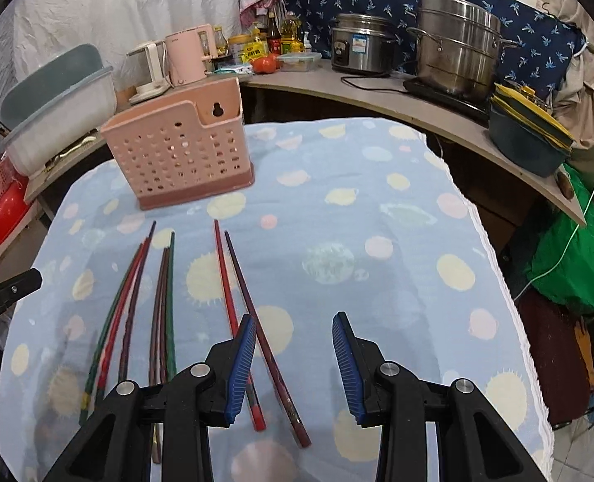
What's the spatial distance between the spot at x=183, y=77 and the red chopstick at pixel x=230, y=307, in m? Reply in plain English. The spot at x=183, y=77 and the red chopstick at pixel x=230, y=307 sit about 0.945 meters from each other.
What's the spatial distance between the holder at pixel x=181, y=145 and the spot at x=327, y=369, in m? Reply in plain English. The holder at pixel x=181, y=145 and the spot at x=327, y=369 sit about 0.297 meters from each other.
What's the spatial distance between the spot at x=245, y=207 and the spot at x=259, y=221, in m? Reply in plain English. The spot at x=245, y=207 and the spot at x=259, y=221 sit about 0.033 meters from each other.
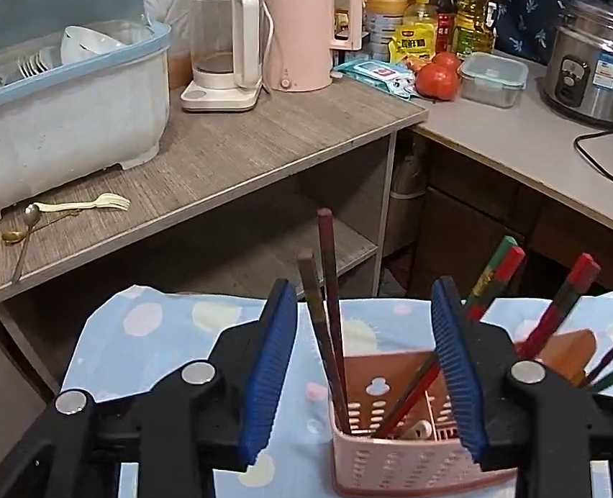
What's the spatial distance between the cream plastic fork at pixel x=98, y=203 and the pink perforated utensil holder at pixel x=398, y=447, in m? Reply in plain English. The cream plastic fork at pixel x=98, y=203 and the pink perforated utensil holder at pixel x=398, y=447 sit about 0.471 meters from each other.
What's the spatial distance between the blue lid at pixel x=32, y=0 and the metal spoon at pixel x=21, y=234, in m? Reply in plain English. The blue lid at pixel x=32, y=0 and the metal spoon at pixel x=21, y=234 sit about 0.354 meters from each other.
What's the spatial distance between the spot at x=410, y=335 and the spot at x=436, y=409, in m? Reply in plain English. The spot at x=410, y=335 and the spot at x=436, y=409 sit about 0.129 meters from each other.
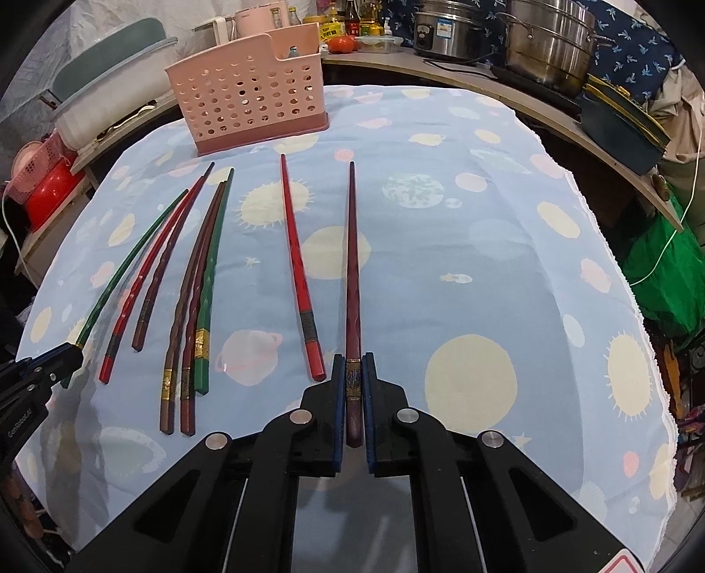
What's the spatial distance between the dark maroon chopstick at pixel x=352, y=264 and the spot at x=397, y=362, in m? Reply in plain English. The dark maroon chopstick at pixel x=352, y=264 and the spot at x=397, y=362 sit about 0.068 meters from each other.
What's the spatial distance between the spot at x=237, y=110 and the spot at x=142, y=416, in m? Reply in plain English. The spot at x=237, y=110 and the spot at x=142, y=416 sit about 0.330 meters from each other.
What's the spatial distance between the spot at x=550, y=305 and the spot at x=577, y=228, in m? Reply in plain English. The spot at x=550, y=305 and the spot at x=577, y=228 sit about 0.117 meters from each other.
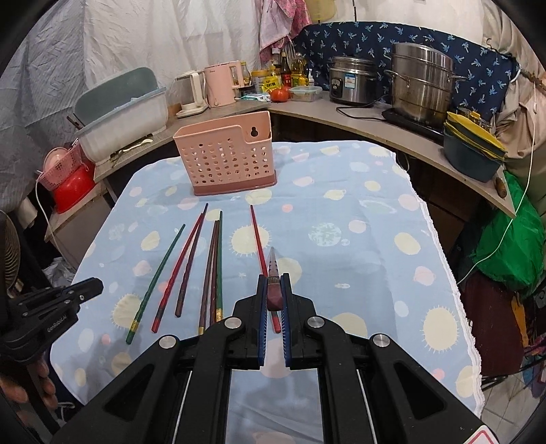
What's the spatial distance between the dish rack at pixel x=119, y=112 and the curved counter at pixel x=364, y=126, in m? Reply in plain English. The dish rack at pixel x=119, y=112 and the curved counter at pixel x=364, y=126 sit about 0.903 meters from each other.
What's the spatial distance between the rice cooker at pixel x=351, y=80 and the table at pixel x=358, y=205, in m? Reply in plain English. The rice cooker at pixel x=351, y=80 and the table at pixel x=358, y=205 sit about 0.807 meters from each other.
What's the spatial distance between the spot at x=204, y=221 and the spot at x=211, y=299, in m? Reply in plain English. The spot at x=204, y=221 and the spot at x=211, y=299 sit about 0.170 meters from each other.
